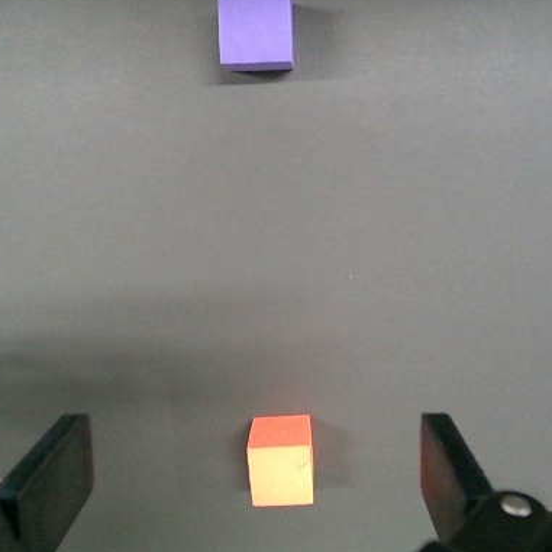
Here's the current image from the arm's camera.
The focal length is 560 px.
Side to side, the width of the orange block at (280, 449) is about 62 millimeters.
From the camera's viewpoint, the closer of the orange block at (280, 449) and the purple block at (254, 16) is the purple block.
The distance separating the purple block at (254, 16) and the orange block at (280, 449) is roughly 400 millimeters.
